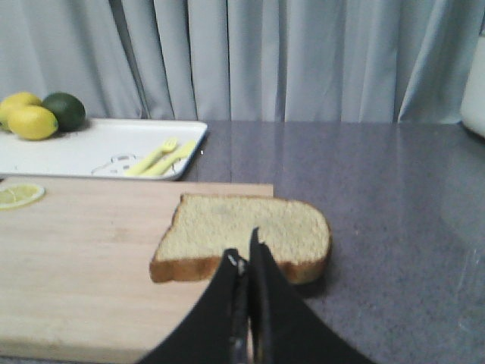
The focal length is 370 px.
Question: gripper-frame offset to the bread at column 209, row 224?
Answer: left: 3.2 centimeters, then down: 8.8 centimeters, then forward: 19.7 centimeters

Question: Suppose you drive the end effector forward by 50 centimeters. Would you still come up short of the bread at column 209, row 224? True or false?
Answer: false

